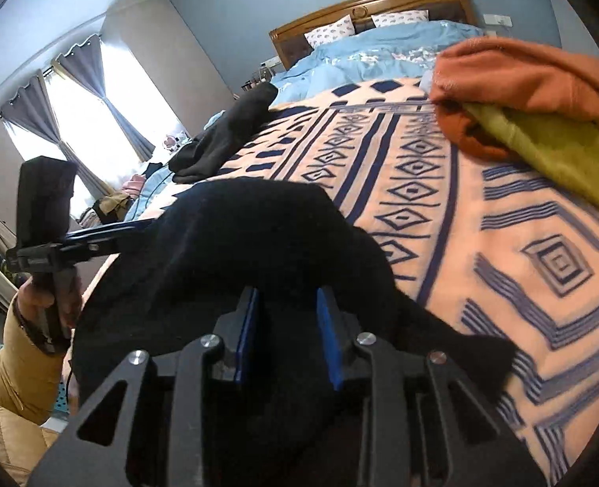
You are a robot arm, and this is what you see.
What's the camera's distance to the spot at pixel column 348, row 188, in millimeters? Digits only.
205
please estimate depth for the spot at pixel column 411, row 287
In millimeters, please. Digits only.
128
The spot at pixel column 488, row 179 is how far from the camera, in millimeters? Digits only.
145
